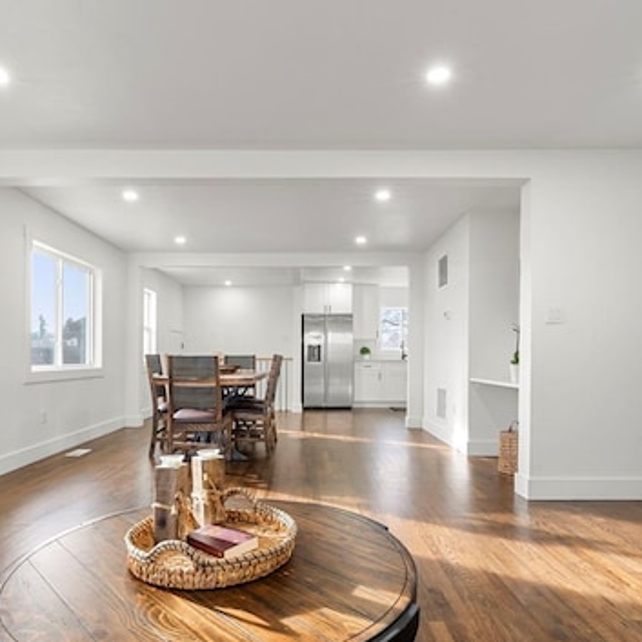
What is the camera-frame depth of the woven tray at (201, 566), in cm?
110.3
